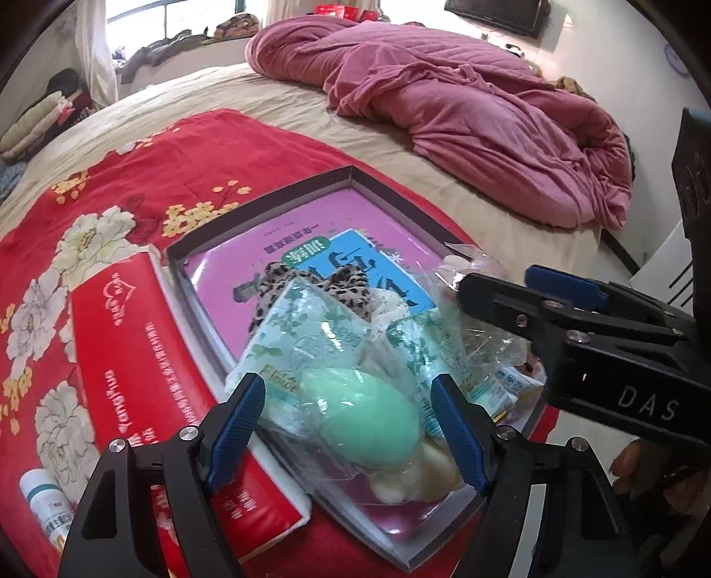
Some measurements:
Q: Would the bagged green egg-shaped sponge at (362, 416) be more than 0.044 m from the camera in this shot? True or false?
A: True.
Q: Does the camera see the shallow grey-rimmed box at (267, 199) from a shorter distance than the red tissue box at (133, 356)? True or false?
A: False.
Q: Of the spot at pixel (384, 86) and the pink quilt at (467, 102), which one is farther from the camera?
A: spot at pixel (384, 86)
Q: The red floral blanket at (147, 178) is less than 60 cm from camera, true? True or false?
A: True.
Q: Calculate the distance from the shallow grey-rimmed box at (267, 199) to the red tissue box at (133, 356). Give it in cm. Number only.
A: 20.0
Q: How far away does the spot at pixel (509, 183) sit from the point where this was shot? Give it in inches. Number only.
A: 12.8
